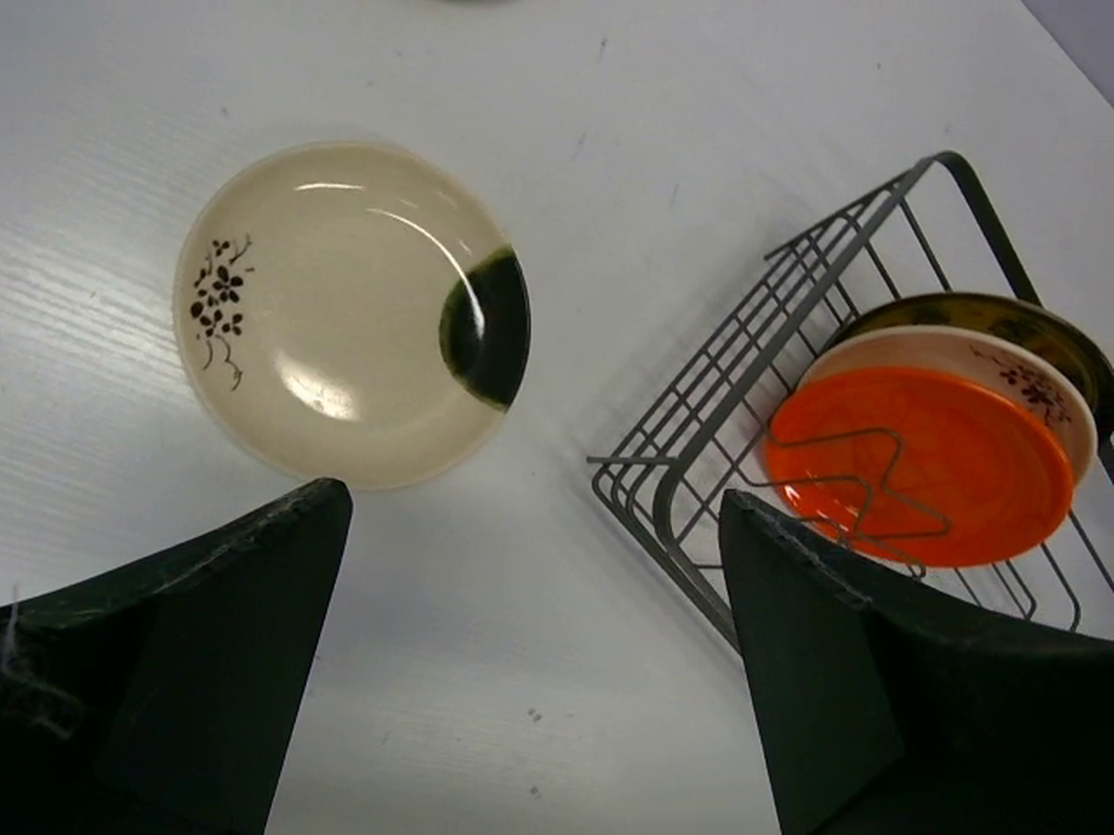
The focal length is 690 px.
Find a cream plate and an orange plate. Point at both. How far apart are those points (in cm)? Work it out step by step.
Cream plate: at (354, 312), depth: about 30.7 cm
Orange plate: at (980, 461), depth: about 33.8 cm
Gap across the image: about 31.0 cm
Depth gap = 33.8 - 30.7 = 3.1 cm
Straight-line distance = sqrt(gap across the image^2 + depth gap^2) = sqrt(31.0^2 + 3.1^2) = 31.2 cm
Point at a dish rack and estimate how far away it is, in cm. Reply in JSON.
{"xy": [1069, 581], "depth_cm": 59.0}
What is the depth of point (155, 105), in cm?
27.3
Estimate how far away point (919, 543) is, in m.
0.391
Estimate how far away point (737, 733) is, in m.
0.416
